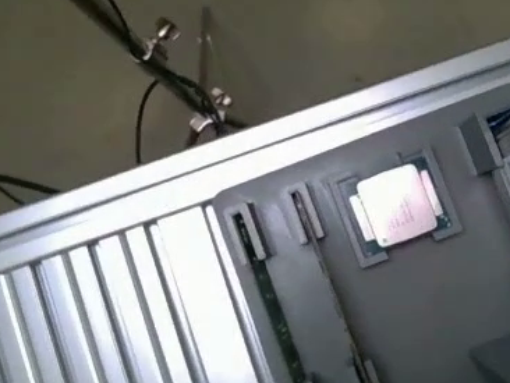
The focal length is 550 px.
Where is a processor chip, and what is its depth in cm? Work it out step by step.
Location: (397, 213)
Edges: (356, 219), (433, 193)
Apparent span = √((433 − 356)² + (219 − 193)²) = 81 px
Actual span ≈ 4.8 cm
Distance = focal length × actual span ÷ apparent span = 550 × 4.8 ÷ 81 = 32.6 cm
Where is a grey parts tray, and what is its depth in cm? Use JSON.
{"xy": [441, 294], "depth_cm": 33.2}
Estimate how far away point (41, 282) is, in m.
0.360
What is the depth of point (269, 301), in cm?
32.1
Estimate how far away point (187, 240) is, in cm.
35.6
